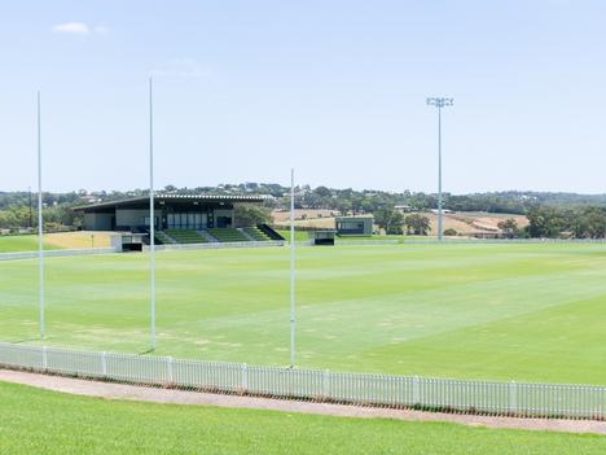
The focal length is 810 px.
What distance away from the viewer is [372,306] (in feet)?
167

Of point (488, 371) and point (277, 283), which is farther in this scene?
point (277, 283)

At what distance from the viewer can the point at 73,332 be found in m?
42.1

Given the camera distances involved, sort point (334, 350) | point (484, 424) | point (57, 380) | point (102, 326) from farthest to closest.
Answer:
1. point (102, 326)
2. point (334, 350)
3. point (57, 380)
4. point (484, 424)

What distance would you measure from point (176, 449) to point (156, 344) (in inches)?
784

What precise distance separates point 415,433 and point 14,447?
1021 centimetres

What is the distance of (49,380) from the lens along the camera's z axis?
30.4 m

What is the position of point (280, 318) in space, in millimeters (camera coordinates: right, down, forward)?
(-1293, 5196, 46190)

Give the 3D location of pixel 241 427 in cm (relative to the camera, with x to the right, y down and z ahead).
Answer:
(-168, 546, 2211)

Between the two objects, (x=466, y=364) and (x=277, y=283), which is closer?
(x=466, y=364)

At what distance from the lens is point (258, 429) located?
2175 cm

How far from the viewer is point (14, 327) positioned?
145ft

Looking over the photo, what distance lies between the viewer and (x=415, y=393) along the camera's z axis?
84.2 ft

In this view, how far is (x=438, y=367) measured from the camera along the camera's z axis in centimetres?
3204

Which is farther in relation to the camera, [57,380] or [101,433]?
[57,380]

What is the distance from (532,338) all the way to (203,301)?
24109 millimetres

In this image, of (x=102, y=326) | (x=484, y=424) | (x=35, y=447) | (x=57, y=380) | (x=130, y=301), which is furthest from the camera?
(x=130, y=301)

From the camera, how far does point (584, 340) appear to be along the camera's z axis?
123 ft

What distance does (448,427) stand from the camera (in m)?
23.2

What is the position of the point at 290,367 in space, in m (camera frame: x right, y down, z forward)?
(-0.49, 5.59, 32.22)

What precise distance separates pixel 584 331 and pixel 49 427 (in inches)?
1111

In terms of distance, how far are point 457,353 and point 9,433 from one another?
67.2ft

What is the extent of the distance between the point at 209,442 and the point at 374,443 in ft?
13.5
